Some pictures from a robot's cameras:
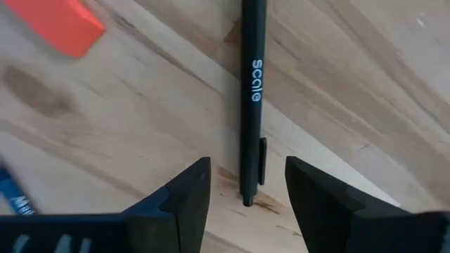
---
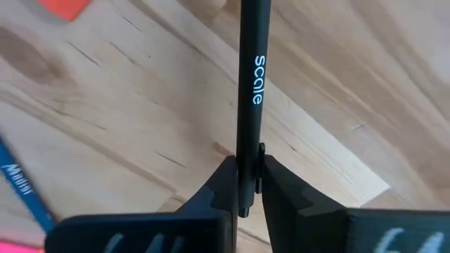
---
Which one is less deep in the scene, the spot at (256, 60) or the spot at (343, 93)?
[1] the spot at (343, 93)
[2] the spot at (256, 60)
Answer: 2
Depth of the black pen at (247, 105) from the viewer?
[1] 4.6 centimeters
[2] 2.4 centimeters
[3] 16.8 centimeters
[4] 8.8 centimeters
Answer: 4
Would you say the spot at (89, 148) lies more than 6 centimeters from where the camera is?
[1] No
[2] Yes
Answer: 2
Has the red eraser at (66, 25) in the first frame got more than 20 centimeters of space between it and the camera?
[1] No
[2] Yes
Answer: 1
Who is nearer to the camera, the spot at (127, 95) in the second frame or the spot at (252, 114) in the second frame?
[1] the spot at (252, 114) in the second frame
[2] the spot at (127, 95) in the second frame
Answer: 1
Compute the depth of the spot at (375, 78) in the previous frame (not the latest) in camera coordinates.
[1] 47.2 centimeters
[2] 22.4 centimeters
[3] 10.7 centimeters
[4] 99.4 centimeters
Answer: 3
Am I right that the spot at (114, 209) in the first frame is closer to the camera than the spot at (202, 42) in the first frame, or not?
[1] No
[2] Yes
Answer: 1
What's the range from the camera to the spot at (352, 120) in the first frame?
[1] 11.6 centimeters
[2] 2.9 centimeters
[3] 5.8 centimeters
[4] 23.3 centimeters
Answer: 1
